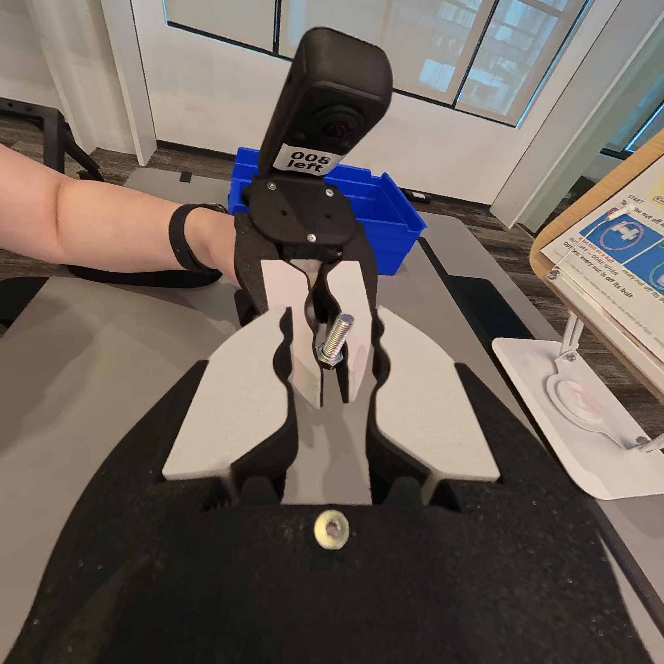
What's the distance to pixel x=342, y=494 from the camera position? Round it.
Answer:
25cm.
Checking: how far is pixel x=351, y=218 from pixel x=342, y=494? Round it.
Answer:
23cm.
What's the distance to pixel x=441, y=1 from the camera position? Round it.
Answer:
205cm.
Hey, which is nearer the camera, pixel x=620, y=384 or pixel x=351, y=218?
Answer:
Pixel x=351, y=218.
